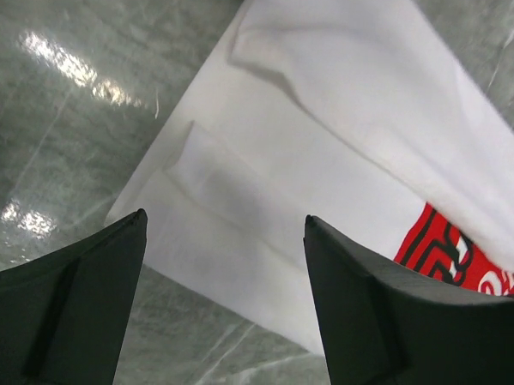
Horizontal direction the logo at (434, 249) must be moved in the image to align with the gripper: left.
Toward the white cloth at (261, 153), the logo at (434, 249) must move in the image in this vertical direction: up.
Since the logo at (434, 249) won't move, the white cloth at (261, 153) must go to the right in the image to meet it.
